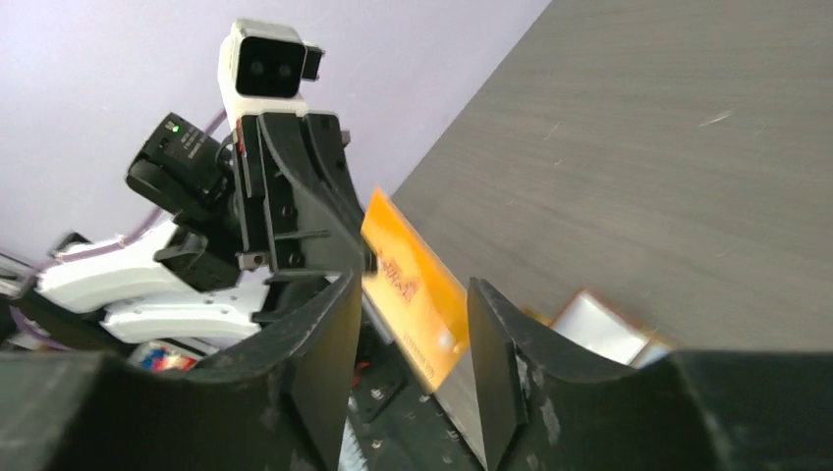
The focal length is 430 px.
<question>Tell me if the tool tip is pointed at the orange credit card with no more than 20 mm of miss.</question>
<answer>No</answer>
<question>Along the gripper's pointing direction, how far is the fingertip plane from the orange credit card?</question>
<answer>20 mm</answer>
